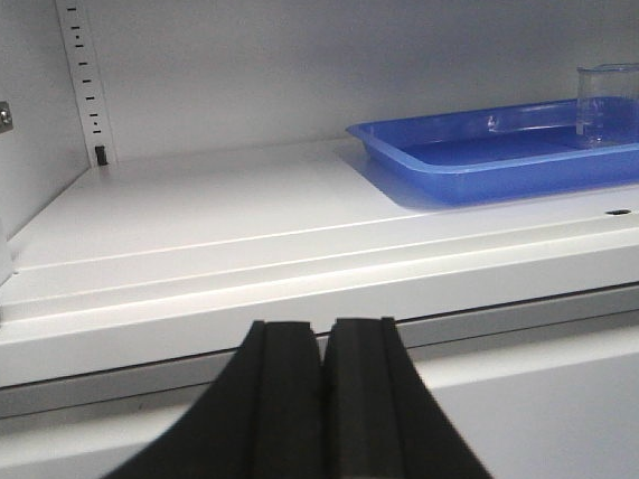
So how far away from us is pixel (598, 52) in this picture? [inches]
29.5in
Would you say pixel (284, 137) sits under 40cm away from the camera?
No
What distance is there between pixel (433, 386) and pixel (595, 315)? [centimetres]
10.5cm
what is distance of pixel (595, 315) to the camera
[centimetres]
32.9cm
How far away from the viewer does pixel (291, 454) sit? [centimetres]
7.8cm
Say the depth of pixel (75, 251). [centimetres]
37.1cm
